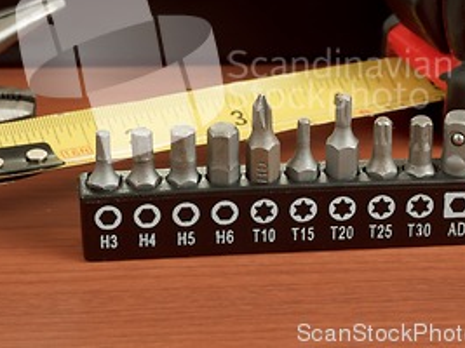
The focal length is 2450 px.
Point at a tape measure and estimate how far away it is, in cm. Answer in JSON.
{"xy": [204, 112], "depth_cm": 58.6}
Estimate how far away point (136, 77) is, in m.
0.622
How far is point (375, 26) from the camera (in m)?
0.621
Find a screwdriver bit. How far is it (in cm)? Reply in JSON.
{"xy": [262, 147], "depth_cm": 54.3}
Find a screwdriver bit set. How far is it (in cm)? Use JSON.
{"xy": [286, 192], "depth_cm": 54.5}
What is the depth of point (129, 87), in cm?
61.6
